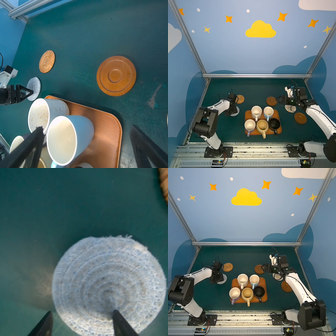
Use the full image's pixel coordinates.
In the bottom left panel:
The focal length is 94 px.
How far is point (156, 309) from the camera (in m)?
0.093
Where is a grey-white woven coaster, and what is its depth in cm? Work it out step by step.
Location: (109, 281)
Edges: (52, 288), (166, 283)
Apparent span = √((166 - 52)² + (288 - 283)²) = 114 px
Real span ≈ 10.8 cm
Distance = focal length · real span / apparent span = 94 · 10.8 / 114 = 8.9 cm
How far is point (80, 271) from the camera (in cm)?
8.6
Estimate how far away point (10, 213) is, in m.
0.079
